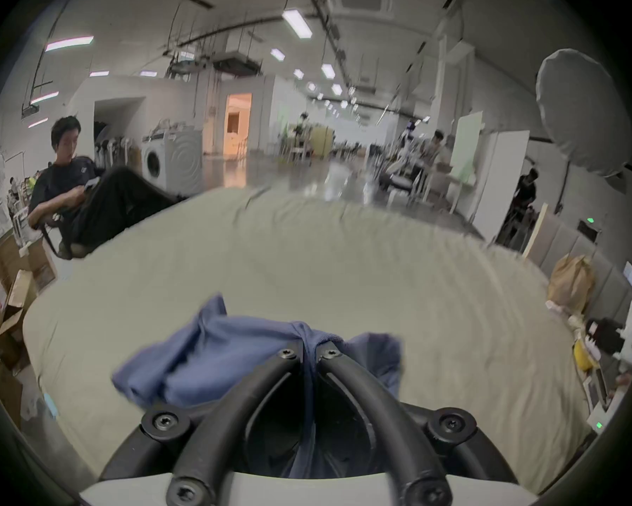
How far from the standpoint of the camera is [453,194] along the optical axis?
382.4 cm

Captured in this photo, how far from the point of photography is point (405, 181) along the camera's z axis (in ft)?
11.570

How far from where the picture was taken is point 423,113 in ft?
16.922

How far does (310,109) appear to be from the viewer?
5912 mm

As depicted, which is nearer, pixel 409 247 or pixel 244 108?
pixel 409 247

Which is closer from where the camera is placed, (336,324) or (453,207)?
(336,324)

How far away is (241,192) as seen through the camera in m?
0.898

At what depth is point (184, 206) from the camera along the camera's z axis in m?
0.689

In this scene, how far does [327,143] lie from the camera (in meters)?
6.130

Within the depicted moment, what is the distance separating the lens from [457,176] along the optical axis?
3227mm

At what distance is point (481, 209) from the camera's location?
2642mm

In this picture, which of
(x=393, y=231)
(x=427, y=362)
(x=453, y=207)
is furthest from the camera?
(x=453, y=207)

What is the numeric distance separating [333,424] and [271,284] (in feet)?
1.128

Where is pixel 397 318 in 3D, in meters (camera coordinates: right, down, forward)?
(0.163, 0.129, 0.365)

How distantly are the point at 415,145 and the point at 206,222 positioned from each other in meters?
4.012

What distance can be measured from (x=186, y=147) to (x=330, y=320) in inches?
96.33

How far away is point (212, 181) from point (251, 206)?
322.9 centimetres

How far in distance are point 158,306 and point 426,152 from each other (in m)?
4.391

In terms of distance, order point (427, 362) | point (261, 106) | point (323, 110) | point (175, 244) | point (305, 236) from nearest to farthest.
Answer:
1. point (427, 362)
2. point (175, 244)
3. point (305, 236)
4. point (261, 106)
5. point (323, 110)

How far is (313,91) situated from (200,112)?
3.964m

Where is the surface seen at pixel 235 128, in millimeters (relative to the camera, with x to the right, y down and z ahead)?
(-2779, -4330, 5750)

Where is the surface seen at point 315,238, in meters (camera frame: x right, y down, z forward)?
(-0.003, -0.044, 0.599)

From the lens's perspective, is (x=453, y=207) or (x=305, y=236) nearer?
(x=305, y=236)
